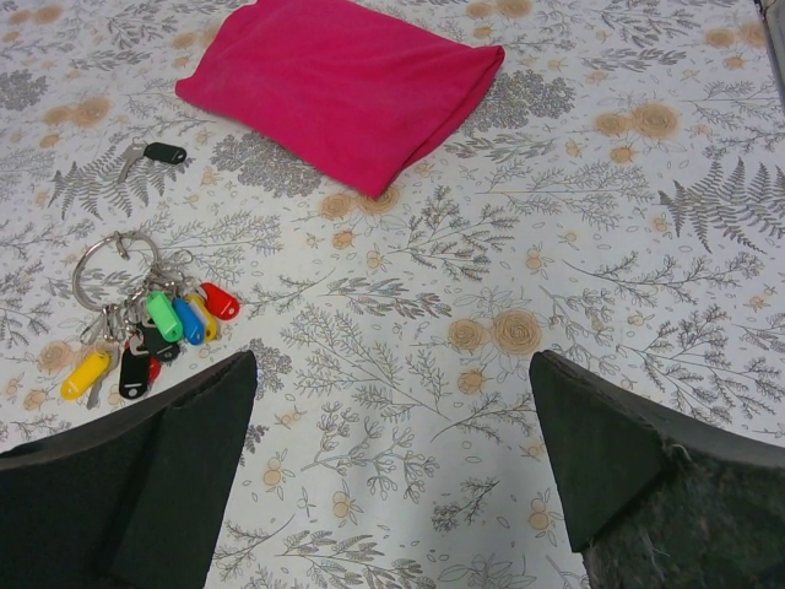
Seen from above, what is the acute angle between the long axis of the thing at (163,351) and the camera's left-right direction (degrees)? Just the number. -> 42
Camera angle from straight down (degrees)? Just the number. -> 26
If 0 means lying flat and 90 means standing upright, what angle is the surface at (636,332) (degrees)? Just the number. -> 0
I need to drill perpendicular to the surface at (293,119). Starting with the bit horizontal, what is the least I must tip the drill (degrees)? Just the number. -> 83
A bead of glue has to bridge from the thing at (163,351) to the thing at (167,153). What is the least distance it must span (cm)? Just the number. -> 18.0
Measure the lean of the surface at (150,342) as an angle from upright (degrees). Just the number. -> 84
